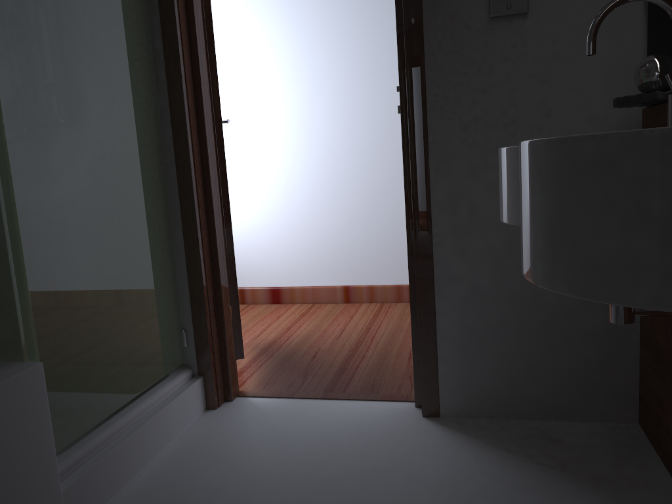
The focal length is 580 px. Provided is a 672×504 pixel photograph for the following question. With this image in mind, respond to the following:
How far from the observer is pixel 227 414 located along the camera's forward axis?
2.08 metres

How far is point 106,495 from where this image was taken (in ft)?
5.11

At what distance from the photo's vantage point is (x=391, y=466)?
165 centimetres

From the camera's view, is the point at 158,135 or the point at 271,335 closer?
the point at 158,135

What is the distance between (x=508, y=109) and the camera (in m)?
1.74

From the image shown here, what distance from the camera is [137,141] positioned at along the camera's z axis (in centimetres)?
186

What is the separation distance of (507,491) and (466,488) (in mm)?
102

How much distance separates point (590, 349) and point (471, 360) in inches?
14.3

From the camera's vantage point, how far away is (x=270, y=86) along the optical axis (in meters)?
3.51

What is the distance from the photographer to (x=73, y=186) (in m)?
1.56

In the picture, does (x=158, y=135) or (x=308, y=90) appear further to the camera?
(x=308, y=90)

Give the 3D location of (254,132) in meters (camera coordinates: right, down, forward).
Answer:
(-0.50, -0.74, 3.58)

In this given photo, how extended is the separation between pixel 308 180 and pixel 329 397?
1.70 m

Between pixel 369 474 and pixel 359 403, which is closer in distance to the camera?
pixel 369 474

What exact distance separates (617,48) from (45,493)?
1877mm

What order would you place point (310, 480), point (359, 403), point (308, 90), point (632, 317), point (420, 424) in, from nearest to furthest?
point (632, 317) < point (310, 480) < point (420, 424) < point (359, 403) < point (308, 90)

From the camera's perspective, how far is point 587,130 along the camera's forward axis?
1698 mm

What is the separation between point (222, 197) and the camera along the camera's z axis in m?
2.17

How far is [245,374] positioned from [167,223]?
2.57ft

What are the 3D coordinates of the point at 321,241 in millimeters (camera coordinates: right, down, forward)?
(-87, -67, 3590)

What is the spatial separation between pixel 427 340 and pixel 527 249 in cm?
125

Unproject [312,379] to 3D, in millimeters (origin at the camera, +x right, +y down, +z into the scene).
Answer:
(-94, 515, 2350)

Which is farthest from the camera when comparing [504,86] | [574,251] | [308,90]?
[308,90]
